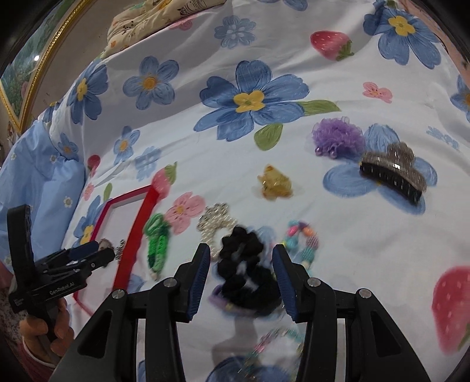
Find the true width of the yellow clip.
A) 0.04 metres B) 0.02 metres
A
camera to the tray distance pls
A) 0.15 metres B) 0.29 metres C) 0.53 metres D) 0.08 metres
B
Distance, the tray located at (138, 226) to the black scrunchie located at (244, 256)?
A) 0.22 metres B) 0.12 metres
A
Which sits closer to the camera, the black scrunchie located at (244, 256) or the yellow clip, in this frame?
A) the black scrunchie B) the yellow clip
A
